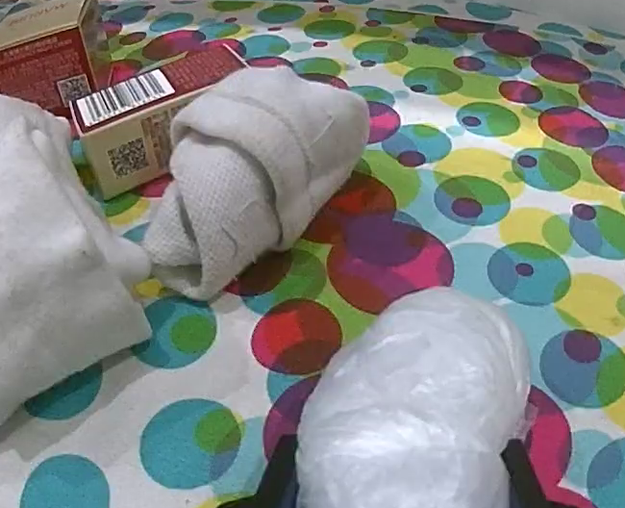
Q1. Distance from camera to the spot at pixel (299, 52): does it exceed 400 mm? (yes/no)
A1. No

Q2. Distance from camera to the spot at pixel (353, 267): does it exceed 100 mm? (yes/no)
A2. Yes

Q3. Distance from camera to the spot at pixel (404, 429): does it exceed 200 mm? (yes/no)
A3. No

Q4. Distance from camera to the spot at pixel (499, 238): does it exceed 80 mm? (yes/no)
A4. Yes

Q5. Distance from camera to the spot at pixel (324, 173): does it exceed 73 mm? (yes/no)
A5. Yes

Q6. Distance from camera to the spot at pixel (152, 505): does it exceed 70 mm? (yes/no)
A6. Yes

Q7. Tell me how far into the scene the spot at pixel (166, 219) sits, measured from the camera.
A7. 150 mm

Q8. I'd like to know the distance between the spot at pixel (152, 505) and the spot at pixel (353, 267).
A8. 85 mm

